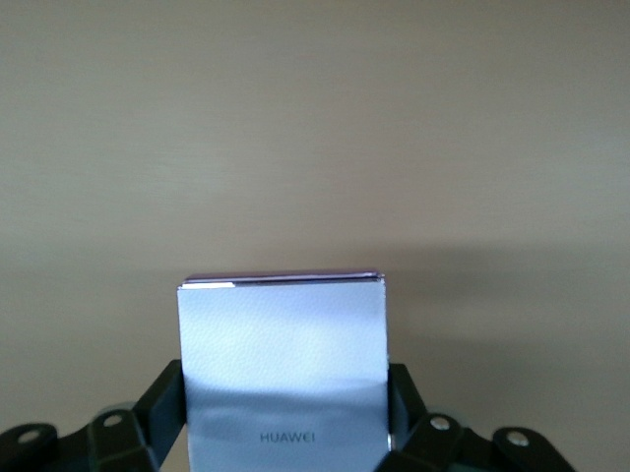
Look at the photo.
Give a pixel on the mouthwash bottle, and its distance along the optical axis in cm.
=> I don't see any mouthwash bottle in this image.
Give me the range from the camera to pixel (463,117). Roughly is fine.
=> 21 cm
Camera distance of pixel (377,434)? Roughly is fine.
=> 14 cm
